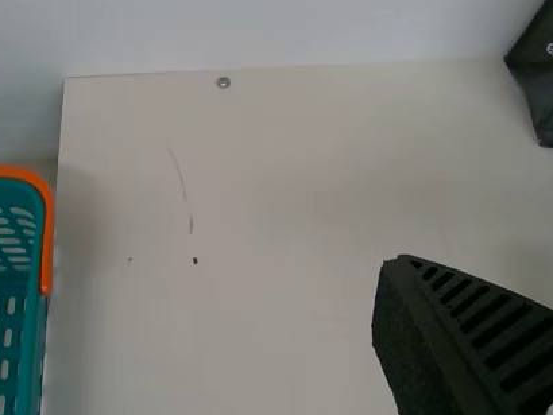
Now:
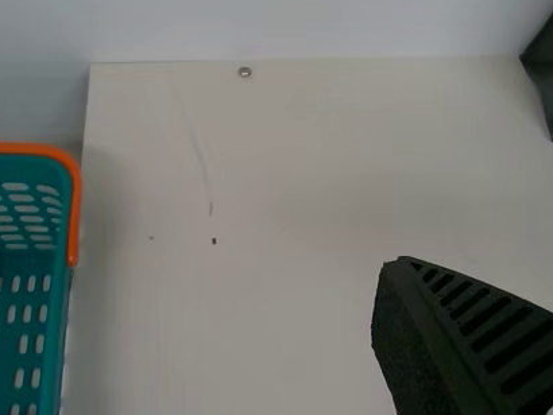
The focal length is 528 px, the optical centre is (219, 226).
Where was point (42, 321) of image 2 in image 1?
[22, 345]
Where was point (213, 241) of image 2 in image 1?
[194, 260]
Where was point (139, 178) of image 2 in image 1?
[117, 197]
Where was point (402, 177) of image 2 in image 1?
[388, 187]
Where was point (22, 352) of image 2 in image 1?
[3, 378]
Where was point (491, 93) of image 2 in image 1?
[477, 97]
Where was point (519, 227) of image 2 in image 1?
[509, 235]
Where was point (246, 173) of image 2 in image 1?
[227, 188]
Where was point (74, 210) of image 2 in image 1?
[47, 236]
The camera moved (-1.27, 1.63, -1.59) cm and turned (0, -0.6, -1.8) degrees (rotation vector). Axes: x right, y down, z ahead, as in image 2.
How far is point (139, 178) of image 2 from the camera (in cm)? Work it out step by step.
Match in image 1: (117, 197)
Lens distortion: small
With the camera's turn undone = (117, 197) rotated by (0, 0.6, 1.8) degrees = (124, 194)
Shift in y = 194 - 178 = 16 px
Pixels from centre = 194 - 226 = -32 px
Depth = (focal length · move down - pixels from centre · move ahead) / shift = (528 · 1.63 - (-32) · (-1.59)) / 16 = (860.64 - 50.88) / 16 = 809.76 / 16 = 50.6 cm
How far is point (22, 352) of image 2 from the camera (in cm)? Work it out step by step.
Match in image 1: (3, 378)
Lens distortion: small
With the camera's turn undone = (3, 378) rotated by (0, 0.6, 1.8) degrees = (5, 371)
Shift in y = 371 - 352 = 19 px
Pixels from centre = 371 - 226 = 145 px
Depth = (focal length · move down - pixels from centre · move ahead) / shift = (528 · 1.63 - 145 · (-1.59)) / 19 = (860.64 - (-230.55)) / 19 = 1091.19 / 19 = 57.4 cm
